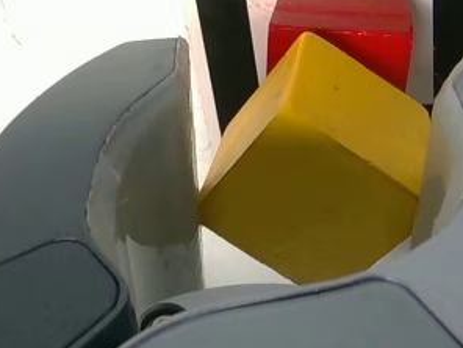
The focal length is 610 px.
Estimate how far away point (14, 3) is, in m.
0.238
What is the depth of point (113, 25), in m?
0.232
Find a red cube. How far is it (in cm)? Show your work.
Position in the image: (366, 21)
Edges: (271, 20), (412, 40)
Apparent span = sqrt((412 - 271)^2 + (40 - 20)^2) = 142 px
Physical span: about 3.9 cm
Depth = focal length * physical span / apparent span = 610 * 3.9 / 142 = 16.8 cm
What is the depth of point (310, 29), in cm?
17.0
